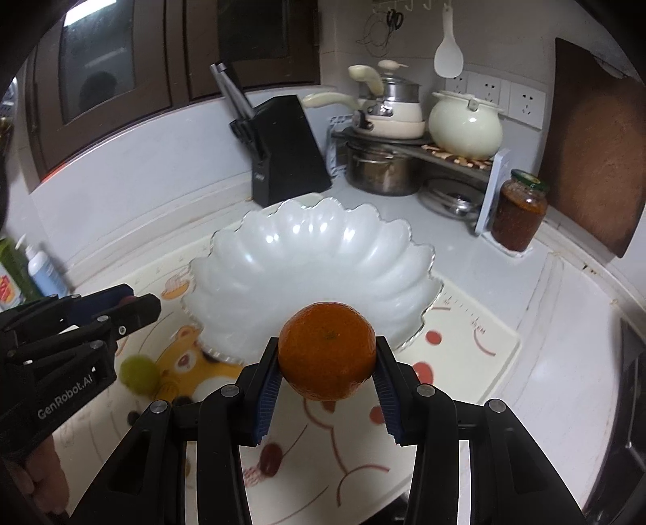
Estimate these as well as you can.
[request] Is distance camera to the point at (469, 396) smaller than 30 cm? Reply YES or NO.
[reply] YES
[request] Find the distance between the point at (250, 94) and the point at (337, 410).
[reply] The distance is about 611 mm.
